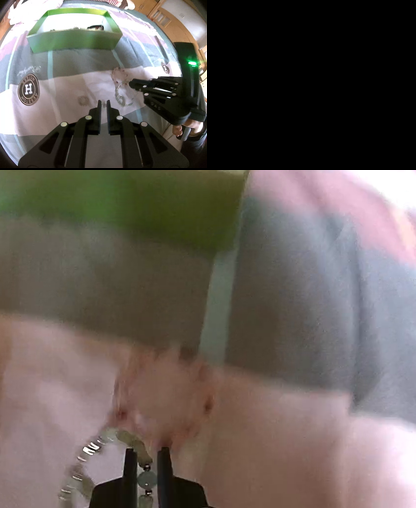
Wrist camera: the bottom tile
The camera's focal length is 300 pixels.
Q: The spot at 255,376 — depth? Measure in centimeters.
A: 17.3 centimeters
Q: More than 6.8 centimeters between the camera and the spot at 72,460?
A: yes
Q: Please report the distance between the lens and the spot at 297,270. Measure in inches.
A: 8.3 inches
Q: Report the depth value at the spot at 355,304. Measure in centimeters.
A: 20.6 centimeters
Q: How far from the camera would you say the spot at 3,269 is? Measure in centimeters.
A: 18.1 centimeters
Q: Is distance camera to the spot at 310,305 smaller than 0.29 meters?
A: yes
